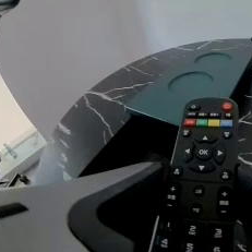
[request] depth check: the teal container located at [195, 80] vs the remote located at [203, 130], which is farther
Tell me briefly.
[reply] I'd go with the teal container.
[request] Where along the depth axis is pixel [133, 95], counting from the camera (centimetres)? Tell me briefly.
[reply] Depth: 42.9 cm.
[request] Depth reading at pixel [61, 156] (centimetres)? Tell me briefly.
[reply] Depth: 36.6 cm.
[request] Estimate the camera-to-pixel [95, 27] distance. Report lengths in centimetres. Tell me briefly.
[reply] 135.6 cm from the camera.
